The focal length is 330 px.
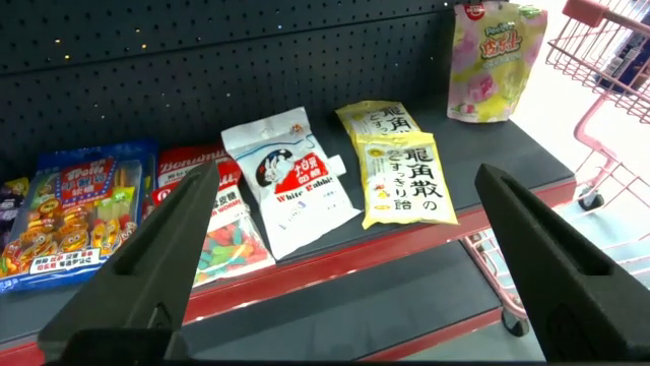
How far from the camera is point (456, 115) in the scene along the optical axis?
63.5 centimetres

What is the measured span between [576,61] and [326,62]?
0.425 metres

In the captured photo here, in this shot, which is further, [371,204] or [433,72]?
[433,72]

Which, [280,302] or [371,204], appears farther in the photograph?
[280,302]

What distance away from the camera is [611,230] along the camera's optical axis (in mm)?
1120

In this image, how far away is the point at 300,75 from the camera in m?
0.578

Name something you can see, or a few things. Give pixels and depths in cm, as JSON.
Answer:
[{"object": "snack bags", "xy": [295, 183], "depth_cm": 47.7}]

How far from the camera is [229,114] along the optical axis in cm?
58.3

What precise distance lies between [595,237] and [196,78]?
1.288 m

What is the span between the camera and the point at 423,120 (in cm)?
63.9

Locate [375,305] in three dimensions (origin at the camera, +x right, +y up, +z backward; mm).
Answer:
(120, -280, -797)

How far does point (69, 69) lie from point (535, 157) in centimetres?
73.8

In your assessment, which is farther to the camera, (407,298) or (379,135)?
(407,298)

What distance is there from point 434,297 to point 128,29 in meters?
0.808

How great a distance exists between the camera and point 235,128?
50.3 centimetres

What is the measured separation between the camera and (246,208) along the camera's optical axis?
1.460 feet

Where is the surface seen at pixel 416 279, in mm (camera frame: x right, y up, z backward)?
(232, -229, -843)

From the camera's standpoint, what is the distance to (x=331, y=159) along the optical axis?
1.708ft
